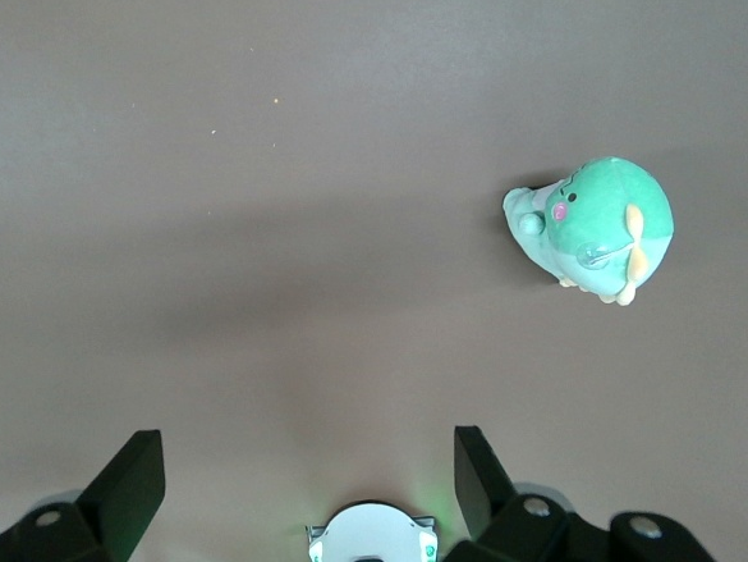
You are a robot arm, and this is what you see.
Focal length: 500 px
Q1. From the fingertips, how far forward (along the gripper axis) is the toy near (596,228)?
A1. 260 millimeters.

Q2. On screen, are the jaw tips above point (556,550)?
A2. Yes.

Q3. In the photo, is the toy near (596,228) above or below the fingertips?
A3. Above.

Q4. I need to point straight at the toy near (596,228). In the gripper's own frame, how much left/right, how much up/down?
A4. Right 229 millimeters; up 54 millimeters.

